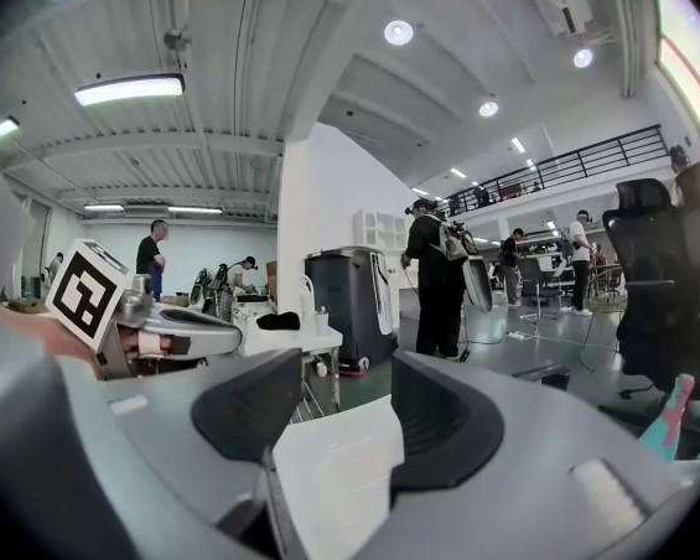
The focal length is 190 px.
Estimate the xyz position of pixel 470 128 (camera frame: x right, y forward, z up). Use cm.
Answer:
(382.3, 415.6, 462.1)

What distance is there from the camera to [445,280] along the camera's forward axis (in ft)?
4.54

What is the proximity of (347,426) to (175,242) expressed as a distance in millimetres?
5206

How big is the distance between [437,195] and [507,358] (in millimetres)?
8343

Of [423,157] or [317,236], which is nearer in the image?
[317,236]

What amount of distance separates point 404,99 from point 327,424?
21.110 feet

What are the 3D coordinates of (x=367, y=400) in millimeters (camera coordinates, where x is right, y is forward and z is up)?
(110, 1075, -755)

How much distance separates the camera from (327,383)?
4.401 feet

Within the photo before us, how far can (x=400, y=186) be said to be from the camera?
3.47m

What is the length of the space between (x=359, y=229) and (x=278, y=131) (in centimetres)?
177.6

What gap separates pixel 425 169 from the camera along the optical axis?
604.8 centimetres

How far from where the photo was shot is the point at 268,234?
14.012ft

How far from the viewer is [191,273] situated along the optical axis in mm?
3539

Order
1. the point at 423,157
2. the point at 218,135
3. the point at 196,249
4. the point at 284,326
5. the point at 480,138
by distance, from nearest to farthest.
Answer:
1. the point at 284,326
2. the point at 218,135
3. the point at 196,249
4. the point at 480,138
5. the point at 423,157

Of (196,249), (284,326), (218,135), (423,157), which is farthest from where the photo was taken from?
(423,157)

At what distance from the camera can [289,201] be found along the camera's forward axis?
1637 mm

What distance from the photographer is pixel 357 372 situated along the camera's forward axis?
4.511 ft

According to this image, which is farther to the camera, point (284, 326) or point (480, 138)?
point (480, 138)

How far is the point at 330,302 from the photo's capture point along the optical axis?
1.50 m

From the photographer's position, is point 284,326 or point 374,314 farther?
point 374,314

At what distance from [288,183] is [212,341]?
183.3 cm

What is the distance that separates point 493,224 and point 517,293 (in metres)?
2.58

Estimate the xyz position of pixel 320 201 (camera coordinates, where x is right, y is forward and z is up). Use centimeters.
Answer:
(-42.4, 250.0, 112.0)
